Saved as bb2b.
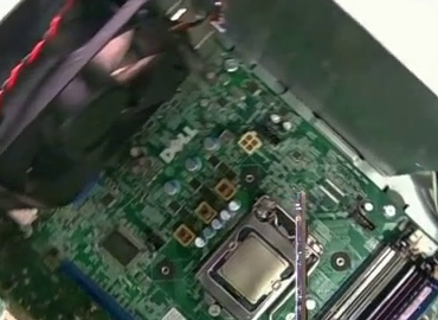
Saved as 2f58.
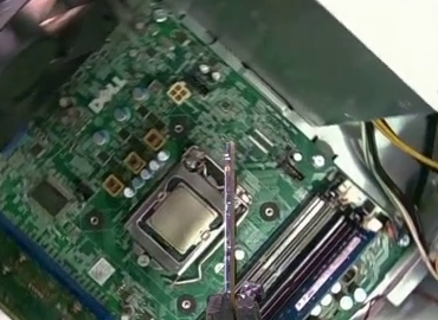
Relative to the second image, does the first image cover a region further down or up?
Up
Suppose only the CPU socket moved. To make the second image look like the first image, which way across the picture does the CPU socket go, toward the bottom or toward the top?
Toward the bottom
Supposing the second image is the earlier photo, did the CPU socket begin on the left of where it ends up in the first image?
Yes
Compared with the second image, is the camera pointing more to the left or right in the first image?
Left
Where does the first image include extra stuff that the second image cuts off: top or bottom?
Top
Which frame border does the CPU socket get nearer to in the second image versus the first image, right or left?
Left
